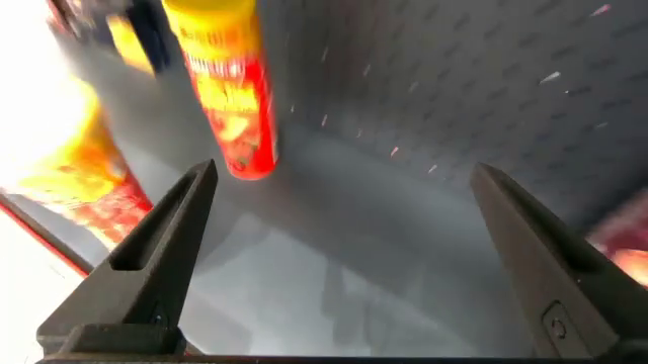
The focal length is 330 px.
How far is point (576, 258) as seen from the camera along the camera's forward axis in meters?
0.08

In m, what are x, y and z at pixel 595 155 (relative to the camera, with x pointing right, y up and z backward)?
(0.258, 0.026, -0.308)

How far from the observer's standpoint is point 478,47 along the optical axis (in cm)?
29.3

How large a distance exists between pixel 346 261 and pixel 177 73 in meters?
0.42

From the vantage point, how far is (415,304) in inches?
13.33

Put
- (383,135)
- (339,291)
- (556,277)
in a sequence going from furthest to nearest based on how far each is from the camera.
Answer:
(383,135)
(339,291)
(556,277)

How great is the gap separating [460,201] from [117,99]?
21.14 inches

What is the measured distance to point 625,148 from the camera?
0.29m

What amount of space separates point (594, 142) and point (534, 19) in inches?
5.14

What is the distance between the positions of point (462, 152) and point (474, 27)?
0.479 feet

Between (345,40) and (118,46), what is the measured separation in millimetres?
398

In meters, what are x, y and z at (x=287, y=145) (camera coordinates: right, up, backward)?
(-0.049, 0.052, -0.465)

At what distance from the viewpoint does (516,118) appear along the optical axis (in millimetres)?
323

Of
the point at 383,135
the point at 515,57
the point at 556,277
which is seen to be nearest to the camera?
the point at 556,277

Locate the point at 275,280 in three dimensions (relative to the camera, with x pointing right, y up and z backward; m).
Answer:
(-0.049, -0.105, -0.353)

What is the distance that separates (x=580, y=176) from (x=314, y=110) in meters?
0.31

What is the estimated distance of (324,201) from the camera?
0.41 meters

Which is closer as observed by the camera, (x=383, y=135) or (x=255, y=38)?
(x=255, y=38)

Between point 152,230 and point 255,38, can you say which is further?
point 255,38

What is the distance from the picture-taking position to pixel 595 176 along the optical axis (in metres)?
0.32

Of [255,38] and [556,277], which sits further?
[255,38]

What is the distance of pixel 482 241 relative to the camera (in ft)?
1.25

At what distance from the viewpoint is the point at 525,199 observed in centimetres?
10.0
